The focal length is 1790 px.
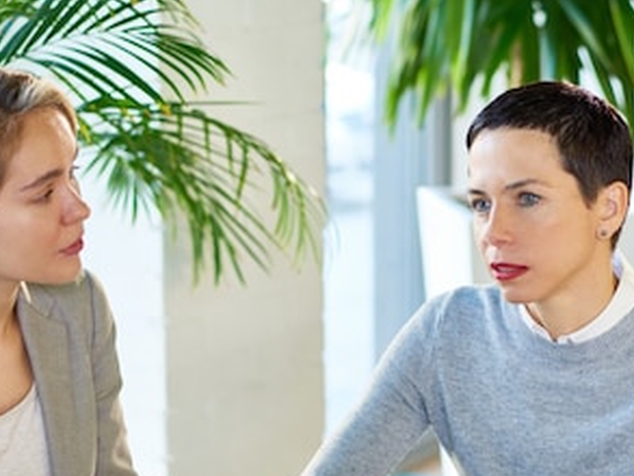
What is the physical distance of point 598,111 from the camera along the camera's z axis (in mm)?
2166

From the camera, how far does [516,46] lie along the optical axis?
169 inches

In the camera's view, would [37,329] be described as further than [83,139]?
No

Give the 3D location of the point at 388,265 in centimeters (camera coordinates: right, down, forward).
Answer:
(21, 8, 519)

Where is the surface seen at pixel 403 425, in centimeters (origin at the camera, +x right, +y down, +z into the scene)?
(11, 24, 231)

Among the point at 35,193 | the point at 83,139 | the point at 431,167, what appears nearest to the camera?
the point at 35,193

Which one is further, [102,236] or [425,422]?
[102,236]

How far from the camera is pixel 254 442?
3655mm

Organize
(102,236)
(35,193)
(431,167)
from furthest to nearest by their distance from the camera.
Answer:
1. (431,167)
2. (102,236)
3. (35,193)

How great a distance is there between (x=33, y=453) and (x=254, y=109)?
145cm

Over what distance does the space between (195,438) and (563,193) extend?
154cm

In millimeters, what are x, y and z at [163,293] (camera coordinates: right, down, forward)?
(-290, 104, 3402)

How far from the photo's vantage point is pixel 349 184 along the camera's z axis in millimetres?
5104

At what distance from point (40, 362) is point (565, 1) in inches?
85.4

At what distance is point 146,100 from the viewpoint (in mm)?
3298

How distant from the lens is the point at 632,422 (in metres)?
2.13

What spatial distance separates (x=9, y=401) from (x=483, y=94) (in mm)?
2063

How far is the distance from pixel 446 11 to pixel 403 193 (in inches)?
44.4

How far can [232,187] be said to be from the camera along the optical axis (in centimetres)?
348

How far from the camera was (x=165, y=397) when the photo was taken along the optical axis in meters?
3.42

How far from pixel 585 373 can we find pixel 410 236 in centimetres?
308

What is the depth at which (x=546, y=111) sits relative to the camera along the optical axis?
2.16 m

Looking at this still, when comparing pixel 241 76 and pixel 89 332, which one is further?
pixel 241 76
